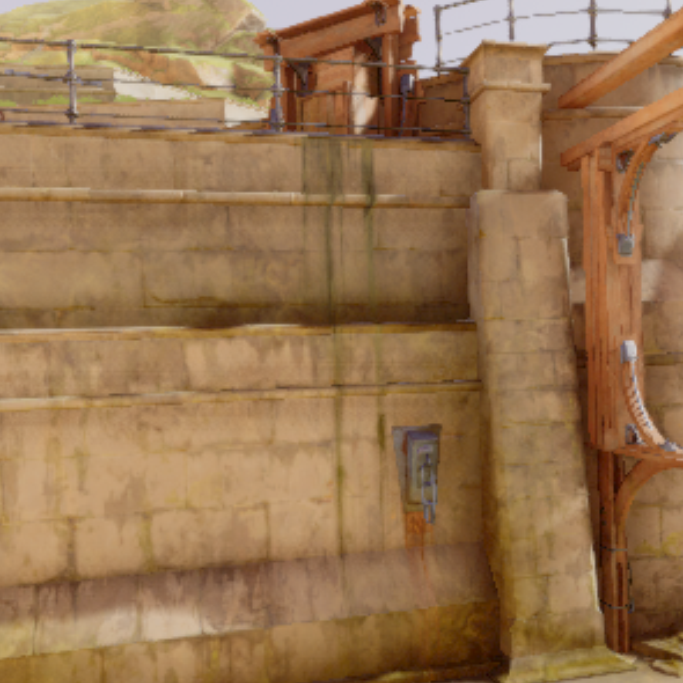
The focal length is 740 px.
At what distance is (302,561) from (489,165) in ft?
16.2

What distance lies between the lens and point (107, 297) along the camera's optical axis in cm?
782

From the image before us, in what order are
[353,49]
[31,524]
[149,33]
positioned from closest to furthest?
[31,524] < [353,49] < [149,33]

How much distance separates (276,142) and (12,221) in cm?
285

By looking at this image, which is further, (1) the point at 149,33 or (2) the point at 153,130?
(1) the point at 149,33

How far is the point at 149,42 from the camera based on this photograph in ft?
88.5

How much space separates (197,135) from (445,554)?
5335 mm

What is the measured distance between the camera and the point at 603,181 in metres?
8.04

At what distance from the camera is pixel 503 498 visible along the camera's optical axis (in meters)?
7.96

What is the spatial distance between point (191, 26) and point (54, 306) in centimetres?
2261

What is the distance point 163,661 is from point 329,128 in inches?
250

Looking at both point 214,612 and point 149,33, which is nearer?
point 214,612

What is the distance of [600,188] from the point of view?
815cm

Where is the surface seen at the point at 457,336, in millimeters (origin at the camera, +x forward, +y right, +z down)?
(8412, 1332, -47)

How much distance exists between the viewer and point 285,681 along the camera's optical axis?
7.48m

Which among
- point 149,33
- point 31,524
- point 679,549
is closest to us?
point 31,524

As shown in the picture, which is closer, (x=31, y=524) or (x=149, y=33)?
(x=31, y=524)

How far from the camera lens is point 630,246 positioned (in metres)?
7.94

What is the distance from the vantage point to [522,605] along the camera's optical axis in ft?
25.6

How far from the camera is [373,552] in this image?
8127 millimetres

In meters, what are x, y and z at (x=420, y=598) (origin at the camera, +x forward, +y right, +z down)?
(7.87, 0.86, 2.77)

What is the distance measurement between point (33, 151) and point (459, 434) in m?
5.43

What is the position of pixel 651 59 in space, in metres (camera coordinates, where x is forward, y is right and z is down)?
(7.53, 3.17, -2.87)
